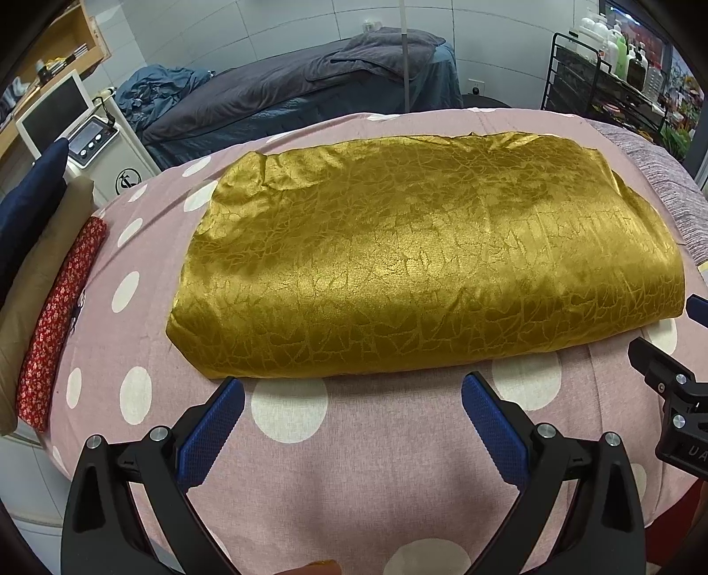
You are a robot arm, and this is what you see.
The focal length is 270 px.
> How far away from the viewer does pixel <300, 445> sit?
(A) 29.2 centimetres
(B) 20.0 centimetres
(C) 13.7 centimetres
B
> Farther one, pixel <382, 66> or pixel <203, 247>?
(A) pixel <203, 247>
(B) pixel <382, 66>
B
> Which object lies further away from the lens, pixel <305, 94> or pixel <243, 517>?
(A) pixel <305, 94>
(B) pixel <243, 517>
A
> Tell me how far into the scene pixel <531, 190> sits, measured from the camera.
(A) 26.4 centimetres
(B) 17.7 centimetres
B
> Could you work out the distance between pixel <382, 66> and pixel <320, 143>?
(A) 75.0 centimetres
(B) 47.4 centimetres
B
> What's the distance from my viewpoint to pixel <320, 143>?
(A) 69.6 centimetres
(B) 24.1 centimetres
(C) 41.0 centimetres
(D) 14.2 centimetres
C
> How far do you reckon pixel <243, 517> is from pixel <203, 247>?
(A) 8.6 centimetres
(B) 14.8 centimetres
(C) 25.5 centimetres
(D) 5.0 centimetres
C
